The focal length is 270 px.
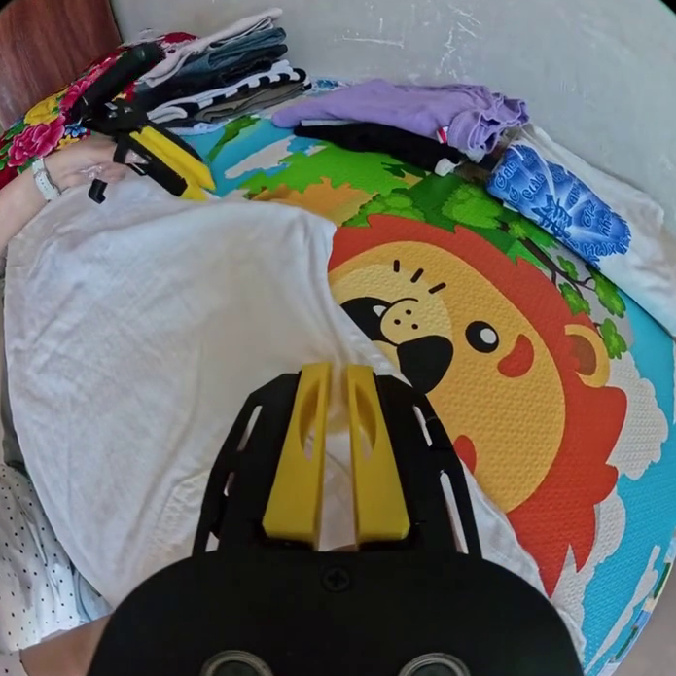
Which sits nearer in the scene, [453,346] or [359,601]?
[359,601]

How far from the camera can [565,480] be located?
0.20m

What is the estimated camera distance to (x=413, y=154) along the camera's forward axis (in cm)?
43.5

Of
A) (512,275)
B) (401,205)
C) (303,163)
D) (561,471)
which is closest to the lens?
(561,471)

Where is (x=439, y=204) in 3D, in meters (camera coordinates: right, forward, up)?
(0.161, 0.398, 0.216)

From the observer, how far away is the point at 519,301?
306mm

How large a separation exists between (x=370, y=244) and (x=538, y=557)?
406 mm

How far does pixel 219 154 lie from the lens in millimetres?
525

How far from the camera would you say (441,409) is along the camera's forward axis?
0.795 ft

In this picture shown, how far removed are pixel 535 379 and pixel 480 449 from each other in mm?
108

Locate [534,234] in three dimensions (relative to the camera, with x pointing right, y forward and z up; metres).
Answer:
(0.330, 0.378, 0.183)

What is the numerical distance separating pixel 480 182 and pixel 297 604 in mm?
608

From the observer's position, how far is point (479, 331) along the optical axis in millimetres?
284

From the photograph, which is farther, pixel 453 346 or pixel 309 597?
pixel 453 346

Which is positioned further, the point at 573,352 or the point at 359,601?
the point at 573,352

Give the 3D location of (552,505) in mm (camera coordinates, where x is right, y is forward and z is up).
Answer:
(215, 186, -158)

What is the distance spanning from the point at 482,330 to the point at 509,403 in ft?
0.28

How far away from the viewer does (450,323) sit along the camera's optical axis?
29.0 centimetres

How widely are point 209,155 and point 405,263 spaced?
21.56 inches

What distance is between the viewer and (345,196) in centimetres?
40.6

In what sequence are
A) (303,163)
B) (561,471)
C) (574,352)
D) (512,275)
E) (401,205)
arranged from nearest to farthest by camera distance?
1. (561,471)
2. (574,352)
3. (512,275)
4. (401,205)
5. (303,163)

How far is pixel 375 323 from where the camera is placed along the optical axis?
0.29 m

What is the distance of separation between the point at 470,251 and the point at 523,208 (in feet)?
0.53
